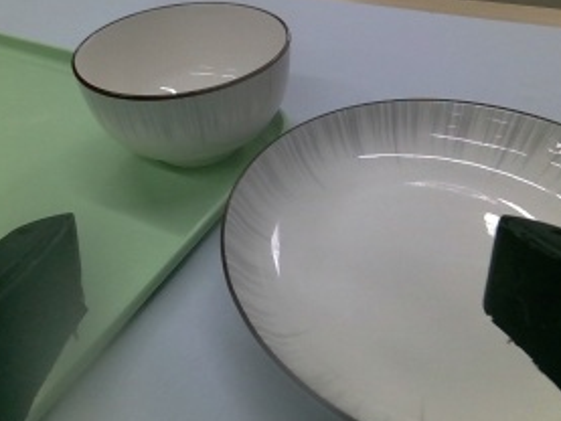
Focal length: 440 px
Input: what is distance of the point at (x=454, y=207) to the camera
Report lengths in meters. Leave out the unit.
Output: 0.224
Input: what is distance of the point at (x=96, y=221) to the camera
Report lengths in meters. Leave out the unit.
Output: 0.222
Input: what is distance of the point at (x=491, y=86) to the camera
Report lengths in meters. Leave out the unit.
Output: 0.316
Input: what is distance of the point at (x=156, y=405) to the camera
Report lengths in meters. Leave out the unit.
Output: 0.160
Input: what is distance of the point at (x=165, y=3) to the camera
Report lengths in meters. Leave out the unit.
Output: 0.462
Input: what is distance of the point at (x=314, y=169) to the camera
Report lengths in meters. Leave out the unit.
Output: 0.230
